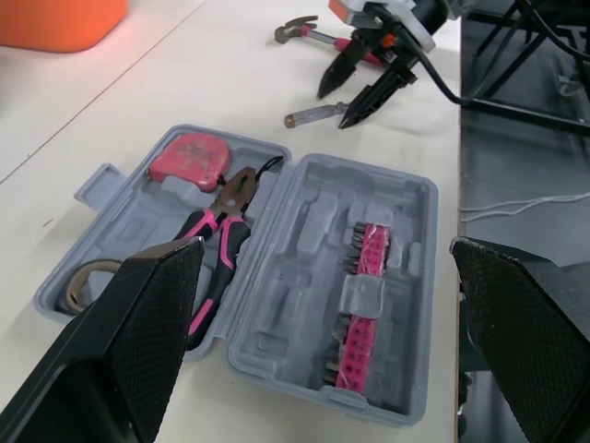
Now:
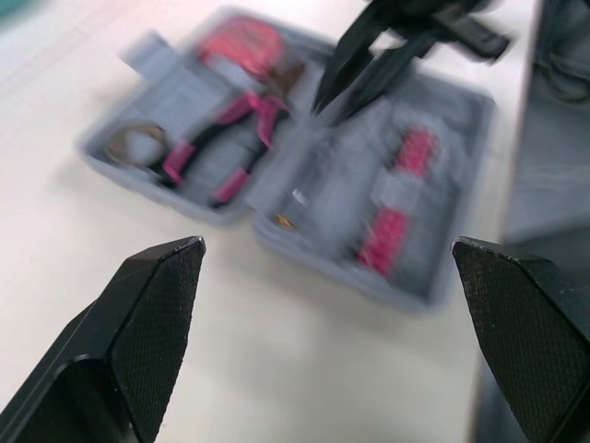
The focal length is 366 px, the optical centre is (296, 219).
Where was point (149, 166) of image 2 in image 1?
hidden
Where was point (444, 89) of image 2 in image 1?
[389, 175]
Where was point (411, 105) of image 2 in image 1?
[361, 197]
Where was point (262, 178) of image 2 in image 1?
[228, 304]
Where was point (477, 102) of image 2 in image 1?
[419, 184]
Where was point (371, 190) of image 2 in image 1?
[336, 295]
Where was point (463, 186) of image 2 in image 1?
[421, 275]
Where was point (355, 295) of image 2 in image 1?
[337, 416]
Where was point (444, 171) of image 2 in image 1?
[401, 261]
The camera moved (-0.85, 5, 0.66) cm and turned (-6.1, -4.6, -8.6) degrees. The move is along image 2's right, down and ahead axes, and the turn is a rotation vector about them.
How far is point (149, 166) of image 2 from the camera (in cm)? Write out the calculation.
Same point in image 1: hidden, so can't triangulate
Depth by eye ≈ 24.2 cm
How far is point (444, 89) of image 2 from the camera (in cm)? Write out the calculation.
Same point in image 1: (389, 175)
Lens distortion: small
Without the rotation = (389, 175) rotated by (6.1, 4.6, 8.6) degrees = (432, 151)
Disparity in y = 151 - 89 = 62 px
Pixels from centre = 151 - 219 = -68 px
Depth = (focal length * move down - pixels from centre * move ahead) / disparity = (366 * 5 - (-68) * 0.66) / 62 = (1830 - (-44.88)) / 62 = 1874.88 / 62 = 30.2 cm
